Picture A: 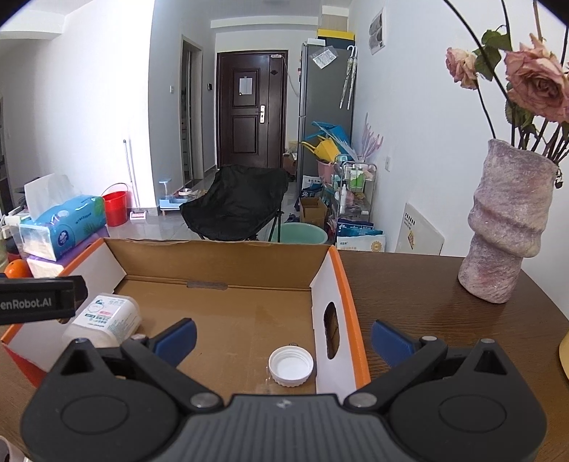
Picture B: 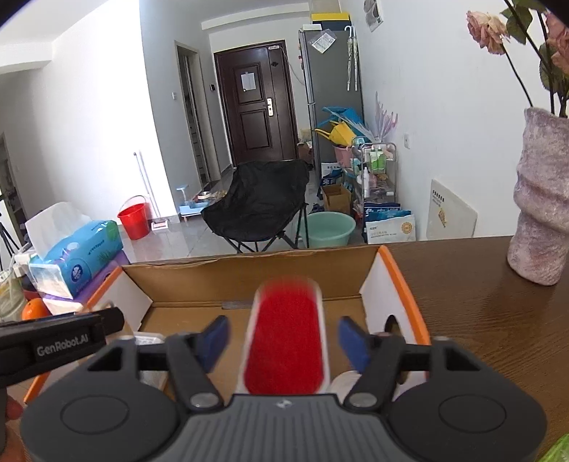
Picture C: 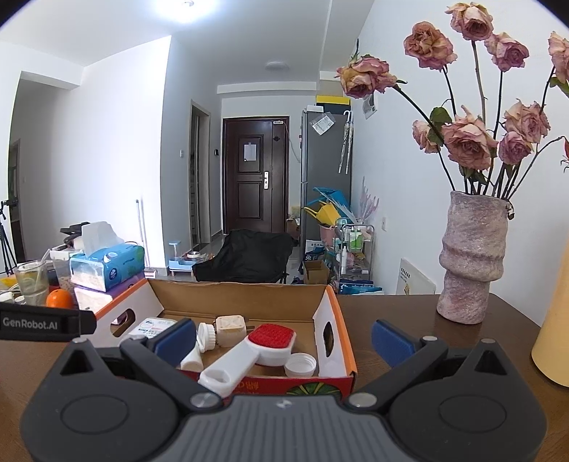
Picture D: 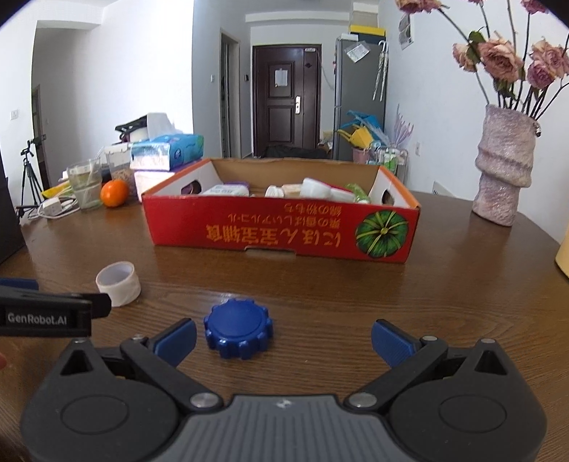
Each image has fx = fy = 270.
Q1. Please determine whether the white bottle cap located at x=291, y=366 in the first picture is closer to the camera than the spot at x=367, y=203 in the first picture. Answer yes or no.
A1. yes

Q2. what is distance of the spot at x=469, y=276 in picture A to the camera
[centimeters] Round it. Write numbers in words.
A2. thirty-four centimetres

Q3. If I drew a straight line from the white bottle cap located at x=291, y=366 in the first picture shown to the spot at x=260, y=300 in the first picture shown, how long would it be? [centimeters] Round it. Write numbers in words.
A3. twelve centimetres

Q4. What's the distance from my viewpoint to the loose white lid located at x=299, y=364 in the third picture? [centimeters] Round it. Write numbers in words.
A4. twenty-seven centimetres

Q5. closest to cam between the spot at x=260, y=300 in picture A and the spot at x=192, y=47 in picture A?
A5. the spot at x=260, y=300 in picture A

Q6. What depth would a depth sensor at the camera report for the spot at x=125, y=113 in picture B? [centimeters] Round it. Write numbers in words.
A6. two hundred nine centimetres

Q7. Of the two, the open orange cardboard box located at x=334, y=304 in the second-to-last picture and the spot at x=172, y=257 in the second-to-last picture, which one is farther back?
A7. the spot at x=172, y=257 in the second-to-last picture

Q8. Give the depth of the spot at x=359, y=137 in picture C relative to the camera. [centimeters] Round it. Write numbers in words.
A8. two hundred forty-four centimetres

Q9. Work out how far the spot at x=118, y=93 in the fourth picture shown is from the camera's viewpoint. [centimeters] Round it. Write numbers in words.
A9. two hundred thirty-five centimetres

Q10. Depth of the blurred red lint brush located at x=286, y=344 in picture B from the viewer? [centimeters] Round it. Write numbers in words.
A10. eleven centimetres

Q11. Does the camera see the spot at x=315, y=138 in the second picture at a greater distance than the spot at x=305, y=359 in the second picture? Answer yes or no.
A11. yes

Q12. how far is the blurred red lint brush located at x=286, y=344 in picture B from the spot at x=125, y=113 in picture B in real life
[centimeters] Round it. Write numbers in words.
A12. two hundred seventy-seven centimetres

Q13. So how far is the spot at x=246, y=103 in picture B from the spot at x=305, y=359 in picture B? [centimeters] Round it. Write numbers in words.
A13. four hundred forty-seven centimetres

